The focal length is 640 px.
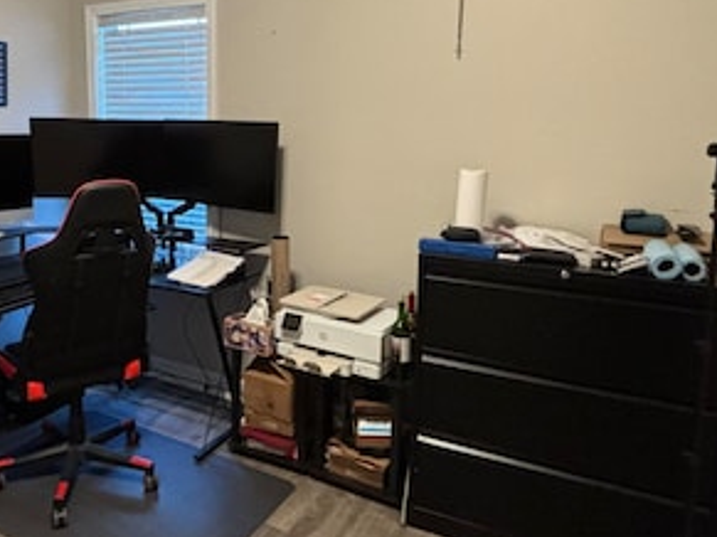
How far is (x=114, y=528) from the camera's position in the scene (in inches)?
90.5

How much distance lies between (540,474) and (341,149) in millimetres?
1482

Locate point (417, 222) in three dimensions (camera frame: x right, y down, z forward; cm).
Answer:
(22, -21, 289)

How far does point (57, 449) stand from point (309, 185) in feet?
5.25

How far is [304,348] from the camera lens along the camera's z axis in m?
2.66

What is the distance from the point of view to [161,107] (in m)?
3.29

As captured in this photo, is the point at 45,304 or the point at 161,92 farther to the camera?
the point at 161,92

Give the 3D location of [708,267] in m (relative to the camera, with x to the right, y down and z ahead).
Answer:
(0.97, -0.02, 2.15)

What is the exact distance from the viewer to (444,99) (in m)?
2.75

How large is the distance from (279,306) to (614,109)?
1.47 meters

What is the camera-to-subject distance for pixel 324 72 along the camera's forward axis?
2.89 m

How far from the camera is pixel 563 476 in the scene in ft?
7.81

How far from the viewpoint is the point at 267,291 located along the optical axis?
3.15 metres

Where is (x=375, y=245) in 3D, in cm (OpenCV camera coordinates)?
(4, -12, 297)

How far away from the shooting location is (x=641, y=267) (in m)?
2.21

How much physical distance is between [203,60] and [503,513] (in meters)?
2.36

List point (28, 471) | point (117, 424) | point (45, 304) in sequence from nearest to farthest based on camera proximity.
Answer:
1. point (45, 304)
2. point (28, 471)
3. point (117, 424)

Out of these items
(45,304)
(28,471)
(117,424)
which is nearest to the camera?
(45,304)

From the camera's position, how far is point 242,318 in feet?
9.10

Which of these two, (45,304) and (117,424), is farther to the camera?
(117,424)

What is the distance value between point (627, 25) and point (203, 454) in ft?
7.78

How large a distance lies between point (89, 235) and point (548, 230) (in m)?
1.69
